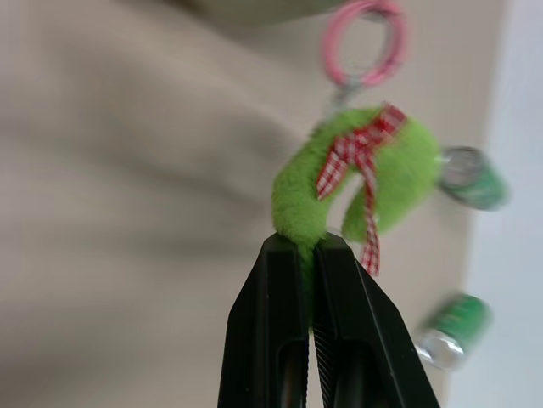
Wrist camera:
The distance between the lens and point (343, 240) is 9 centimetres.
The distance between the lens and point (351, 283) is 7 centimetres.
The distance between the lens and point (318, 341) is 8 centimetres.
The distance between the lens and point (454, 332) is 42 centimetres.
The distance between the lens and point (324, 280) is 7 centimetres.
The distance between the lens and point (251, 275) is 8 centimetres.
